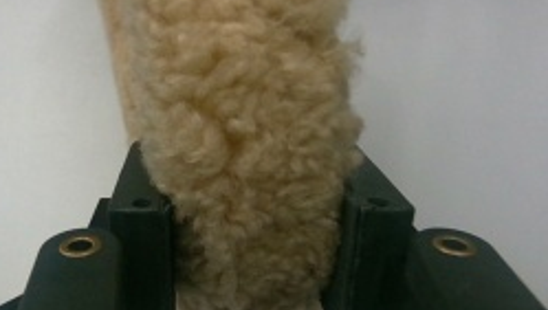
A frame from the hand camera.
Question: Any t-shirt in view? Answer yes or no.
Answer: no

Question: Point to the wool.
Answer: 243,95

Question: Please compare pixel 313,238 and pixel 500,69 and say which is nearer to the camera.
Answer: pixel 313,238

Question: Calculate the distance from pixel 366,34 to pixel 29,256.
Answer: 17.2 centimeters

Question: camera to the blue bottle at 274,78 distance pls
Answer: no blue bottle visible

